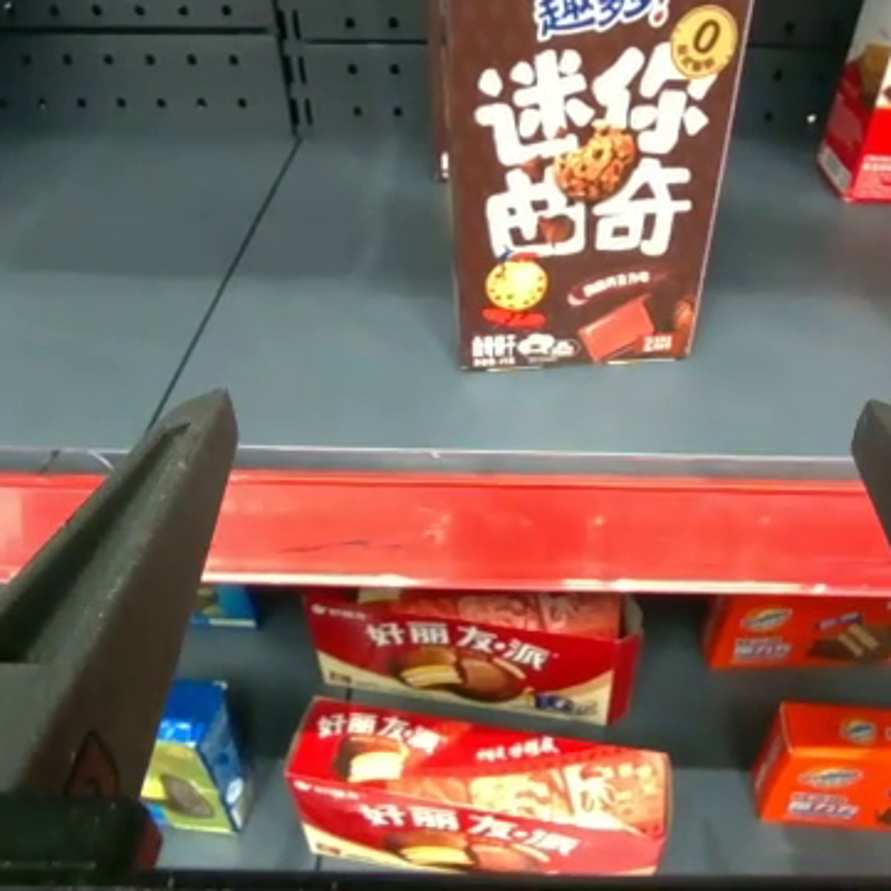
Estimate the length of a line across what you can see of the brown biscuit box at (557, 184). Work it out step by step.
Actual size ≈ 8.8 cm
Opposite edges: (451, 184), (718, 184)
Size in the image = 718 - 451 = 267 px
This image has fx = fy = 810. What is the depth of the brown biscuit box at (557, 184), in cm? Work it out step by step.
Distance from the camera = focal length · actual size / size in the image = 810 · 8.8 / 267 = 26.7 cm
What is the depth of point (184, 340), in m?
0.32
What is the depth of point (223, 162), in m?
0.44
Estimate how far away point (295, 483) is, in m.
0.27
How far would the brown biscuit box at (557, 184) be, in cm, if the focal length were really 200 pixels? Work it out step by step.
Distance from the camera = focal length · actual size / size in the image = 200 · 8.8 / 267 = 6.6 cm
